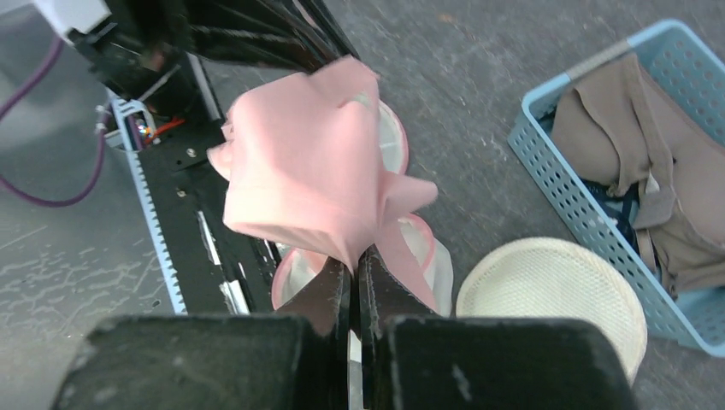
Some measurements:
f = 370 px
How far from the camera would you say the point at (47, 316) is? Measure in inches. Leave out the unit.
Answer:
16.8
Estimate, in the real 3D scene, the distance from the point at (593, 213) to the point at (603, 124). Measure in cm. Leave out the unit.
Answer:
10.0
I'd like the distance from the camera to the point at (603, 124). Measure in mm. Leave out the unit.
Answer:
390
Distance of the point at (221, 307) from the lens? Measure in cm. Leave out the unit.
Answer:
42.2
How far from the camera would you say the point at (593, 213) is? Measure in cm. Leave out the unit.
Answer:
36.6
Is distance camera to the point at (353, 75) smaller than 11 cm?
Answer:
no
